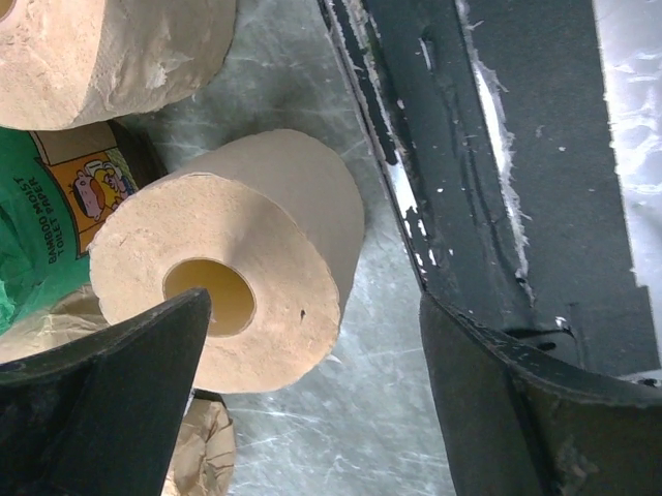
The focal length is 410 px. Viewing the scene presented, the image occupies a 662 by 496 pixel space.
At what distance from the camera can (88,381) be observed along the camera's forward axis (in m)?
0.08

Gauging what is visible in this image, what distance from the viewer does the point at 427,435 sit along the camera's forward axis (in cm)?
32.8

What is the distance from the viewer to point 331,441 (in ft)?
1.16

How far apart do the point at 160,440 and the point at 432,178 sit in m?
0.19

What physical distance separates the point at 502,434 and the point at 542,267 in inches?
7.67

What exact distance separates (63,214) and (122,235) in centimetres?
5.2

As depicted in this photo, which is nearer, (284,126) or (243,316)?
(243,316)

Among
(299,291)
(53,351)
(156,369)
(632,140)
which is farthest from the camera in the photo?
(632,140)

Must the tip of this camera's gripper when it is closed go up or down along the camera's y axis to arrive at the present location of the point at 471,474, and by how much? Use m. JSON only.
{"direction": "down", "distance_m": 0.033}

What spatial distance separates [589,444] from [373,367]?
0.27 meters

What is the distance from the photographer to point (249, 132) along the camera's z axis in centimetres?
24.6

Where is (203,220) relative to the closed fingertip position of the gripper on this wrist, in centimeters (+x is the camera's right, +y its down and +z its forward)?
(-5.0, -3.0, 0.5)

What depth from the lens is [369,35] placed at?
0.689ft

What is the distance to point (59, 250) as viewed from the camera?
0.631 ft

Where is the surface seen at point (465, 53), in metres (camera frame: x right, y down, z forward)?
(0.069, -0.100, 0.203)

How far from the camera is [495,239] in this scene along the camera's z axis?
9.54 inches

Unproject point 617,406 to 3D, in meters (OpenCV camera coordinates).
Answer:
(0.031, 0.017, 0.043)

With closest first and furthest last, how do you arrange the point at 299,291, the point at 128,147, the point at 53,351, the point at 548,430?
the point at 548,430 → the point at 53,351 → the point at 299,291 → the point at 128,147

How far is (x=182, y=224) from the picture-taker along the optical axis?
0.515 ft

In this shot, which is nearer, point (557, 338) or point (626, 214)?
point (626, 214)

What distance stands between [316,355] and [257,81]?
0.518 ft

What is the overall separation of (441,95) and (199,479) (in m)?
0.31

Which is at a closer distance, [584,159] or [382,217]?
[584,159]

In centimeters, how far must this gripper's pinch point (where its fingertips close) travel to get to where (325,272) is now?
1.2

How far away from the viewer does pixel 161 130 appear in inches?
10.08

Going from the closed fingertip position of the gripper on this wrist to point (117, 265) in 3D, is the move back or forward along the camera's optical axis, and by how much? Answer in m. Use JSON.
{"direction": "forward", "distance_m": 0.023}

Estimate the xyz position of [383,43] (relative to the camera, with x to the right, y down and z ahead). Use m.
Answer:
(0.028, -0.108, 0.210)
